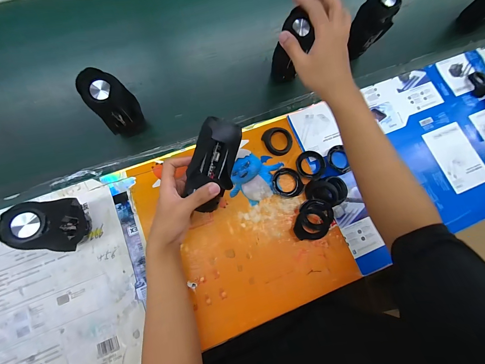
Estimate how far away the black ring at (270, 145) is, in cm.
51.5
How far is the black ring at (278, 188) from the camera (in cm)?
50.3
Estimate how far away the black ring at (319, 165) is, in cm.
51.4
